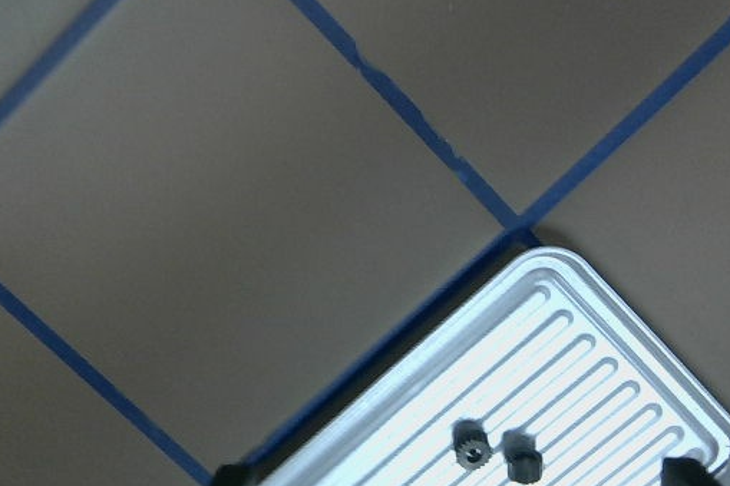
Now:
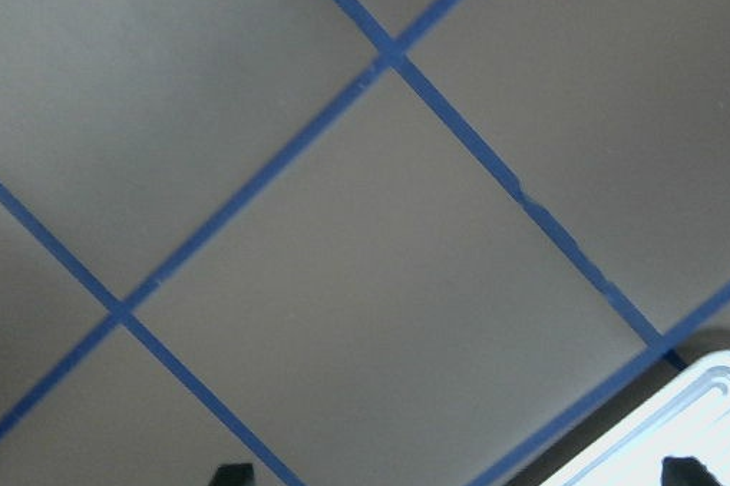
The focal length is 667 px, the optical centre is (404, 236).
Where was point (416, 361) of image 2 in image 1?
[252, 256]
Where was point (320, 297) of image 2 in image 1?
[139, 184]
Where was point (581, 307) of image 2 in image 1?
[430, 187]
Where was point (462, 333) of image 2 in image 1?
[302, 221]
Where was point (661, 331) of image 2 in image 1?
[517, 211]
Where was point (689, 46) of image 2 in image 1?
out of view
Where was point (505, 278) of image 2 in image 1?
[346, 157]
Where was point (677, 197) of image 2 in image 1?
[527, 58]
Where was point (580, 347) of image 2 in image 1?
[431, 233]
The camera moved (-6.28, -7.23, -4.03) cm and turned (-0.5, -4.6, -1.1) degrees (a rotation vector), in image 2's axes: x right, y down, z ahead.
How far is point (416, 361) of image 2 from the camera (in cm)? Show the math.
Match in image 1: (252, 256)
Lens distortion: small
Corrected for the turn = (252, 256) rotated by (0.5, 4.6, 1.1) degrees = (307, 248)
Parallax in y = 248 - 361 = -113 px
Pixels from centre = 248 - 236 = 12 px
Depth = (focal length · move down - pixels from centre · move ahead) / parallax = (667 · (-7.23) - 12 · (-4.03)) / (-113) = (-4822.41 - (-48.36)) / (-113) = -4774.05 / (-113) = 42.2 cm
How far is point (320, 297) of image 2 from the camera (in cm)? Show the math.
Match in image 1: (139, 184)
Lens distortion: small
Corrected for the turn = (139, 184) rotated by (0.5, 4.6, 1.1) degrees = (200, 175)
Parallax in y = 175 - 297 = -122 px
Pixels from centre = 175 - 236 = -61 px
Depth = (focal length · move down - pixels from centre · move ahead) / parallax = (667 · (-7.23) - (-61) · (-4.03)) / (-122) = (-4822.41 - 245.83) / (-122) = -5068.24 / (-122) = 41.5 cm
